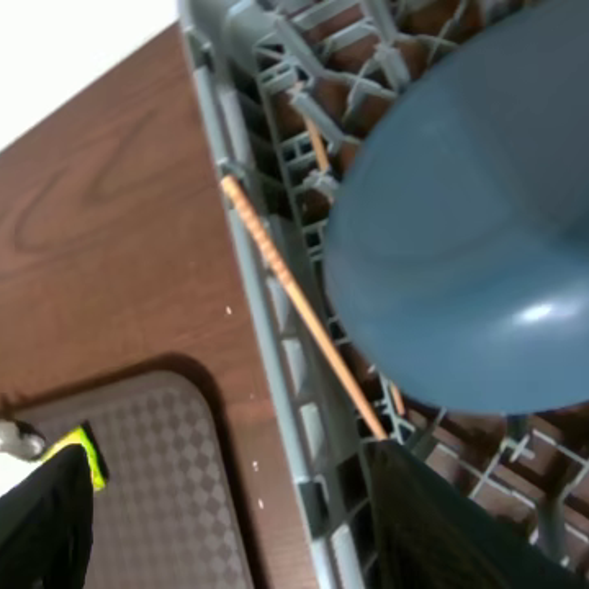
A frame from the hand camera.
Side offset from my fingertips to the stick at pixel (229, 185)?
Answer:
0.4 cm right.
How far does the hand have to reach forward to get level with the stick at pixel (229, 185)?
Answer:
23.3 cm.
